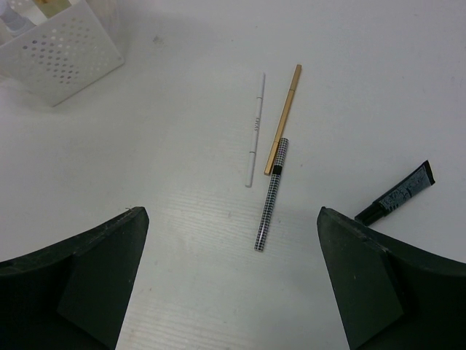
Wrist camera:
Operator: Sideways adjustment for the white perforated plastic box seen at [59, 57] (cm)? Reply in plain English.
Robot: Taken left-right from the claw, the white perforated plastic box seen at [59, 57] is located 20.6 centimetres left.
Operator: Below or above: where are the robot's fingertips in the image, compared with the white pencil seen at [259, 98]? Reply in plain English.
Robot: In the image, the robot's fingertips are below the white pencil seen at [259, 98].
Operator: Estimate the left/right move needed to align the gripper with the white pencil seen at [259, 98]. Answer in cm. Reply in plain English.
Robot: The side offset from the fingertips to the white pencil seen at [259, 98] works out to 3.4 centimetres right.
